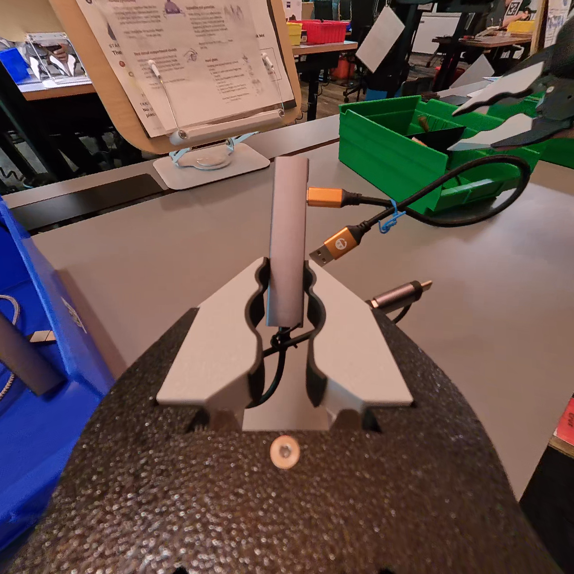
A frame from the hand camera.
Where along the depth axis is the point at x=94, y=18, counting from the camera? (in cm) -> 29.5
checking depth order, the point at x=352, y=12 or the point at x=236, y=366 nearer the camera? -> point at x=236, y=366
Okay, the point at x=311, y=413 versus the point at x=393, y=368: which one's closer to the camera? -> point at x=393, y=368
Checking: how far is the point at x=351, y=339 from my camera right now? (in cm) -> 8.2
